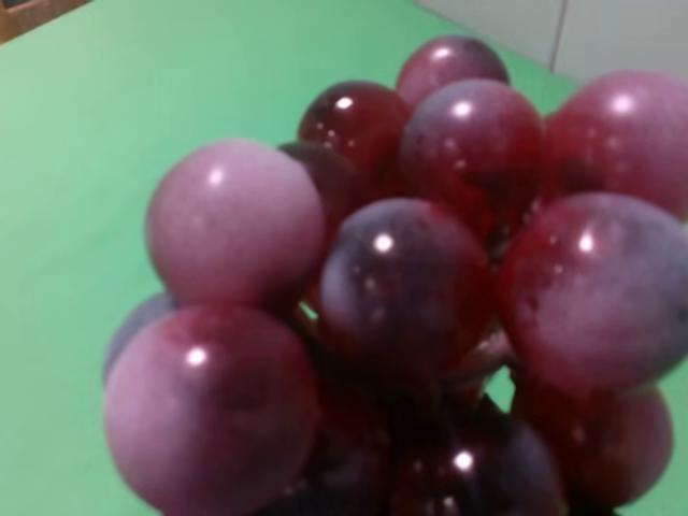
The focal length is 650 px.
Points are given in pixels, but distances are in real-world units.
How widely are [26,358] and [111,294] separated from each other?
5.9 cm

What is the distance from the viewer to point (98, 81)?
21.22 inches

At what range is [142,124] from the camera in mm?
504

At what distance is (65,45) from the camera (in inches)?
22.35

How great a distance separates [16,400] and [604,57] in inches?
16.81

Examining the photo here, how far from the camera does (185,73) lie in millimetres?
536

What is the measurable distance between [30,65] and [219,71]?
0.163 m

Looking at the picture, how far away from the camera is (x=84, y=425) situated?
358 millimetres

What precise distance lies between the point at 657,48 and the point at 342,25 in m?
0.251

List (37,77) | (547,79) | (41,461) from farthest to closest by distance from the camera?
(37,77)
(547,79)
(41,461)

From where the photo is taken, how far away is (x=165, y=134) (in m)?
0.494

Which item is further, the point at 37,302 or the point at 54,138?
the point at 54,138

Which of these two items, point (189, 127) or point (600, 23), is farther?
point (189, 127)

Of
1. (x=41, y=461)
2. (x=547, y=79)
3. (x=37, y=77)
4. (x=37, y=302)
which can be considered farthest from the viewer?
(x=37, y=77)

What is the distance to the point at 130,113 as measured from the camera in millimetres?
512

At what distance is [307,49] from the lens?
542mm

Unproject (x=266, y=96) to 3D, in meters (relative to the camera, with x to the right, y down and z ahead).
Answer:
(-0.062, -0.128, 0.512)

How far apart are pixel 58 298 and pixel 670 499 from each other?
1.167ft

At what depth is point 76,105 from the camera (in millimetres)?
521

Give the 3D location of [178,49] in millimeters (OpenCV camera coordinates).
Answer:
(-141, -177, 555)

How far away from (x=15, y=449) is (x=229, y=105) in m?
0.284

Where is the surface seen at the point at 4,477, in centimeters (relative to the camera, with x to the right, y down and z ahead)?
(-17.7, 11.3, 34.3)

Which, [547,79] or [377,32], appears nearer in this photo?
[547,79]
